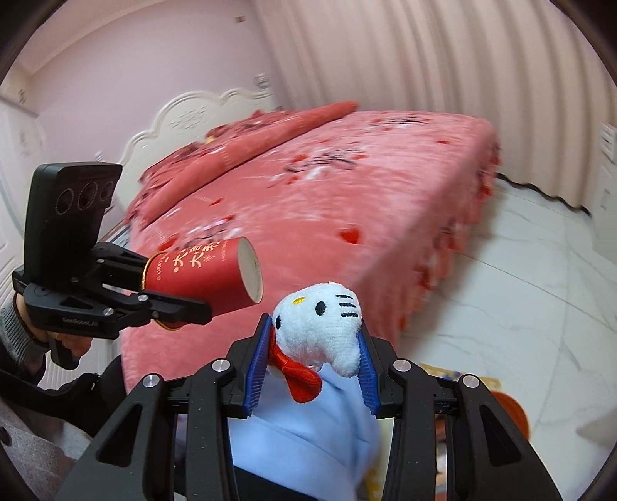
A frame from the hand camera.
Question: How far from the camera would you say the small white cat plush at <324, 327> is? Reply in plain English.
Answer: Along the camera's viewing axis, the small white cat plush at <324, 327> is 4.1 in out.

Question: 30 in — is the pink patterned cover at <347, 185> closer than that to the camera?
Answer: Yep.

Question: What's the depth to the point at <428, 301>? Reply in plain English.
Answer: The depth of the point at <428, 301> is 32.3 in.

